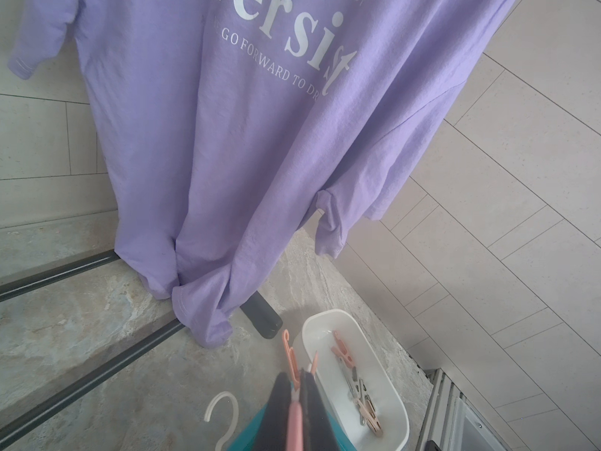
Camera distance of the spot at pixel (527, 93)? Give it in inches.
=> 20.4 in
which one closer to camera, the spot at pixel (283, 434) or the white bin at (329, 314)?
=> the spot at pixel (283, 434)
How far back from the lens is the spot at pixel (295, 345)? Give it in inches.
=> 18.6 in
please estimate depth for the spot at pixel (348, 166)
Give it in inches.
=> 11.6 in
please estimate depth for the spot at pixel (346, 341)
Give it in inches.
=> 22.2 in
camera to the spot at pixel (20, 88) distance pls
Give it in inches.
=> 12.6 in
Give me the range from the camera to the spot at pixel (20, 315). Give it in inches.
=> 12.4 in
